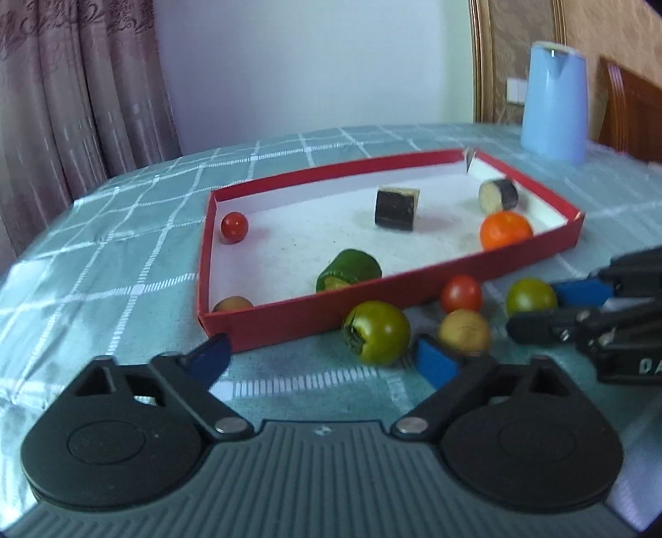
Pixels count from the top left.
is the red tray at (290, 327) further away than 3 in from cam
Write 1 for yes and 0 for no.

1

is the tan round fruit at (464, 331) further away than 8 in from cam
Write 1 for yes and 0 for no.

0

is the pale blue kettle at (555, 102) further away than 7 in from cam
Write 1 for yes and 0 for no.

1

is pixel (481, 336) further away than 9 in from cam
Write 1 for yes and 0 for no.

0

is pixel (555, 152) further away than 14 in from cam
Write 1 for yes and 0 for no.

1

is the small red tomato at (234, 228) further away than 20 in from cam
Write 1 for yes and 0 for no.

0

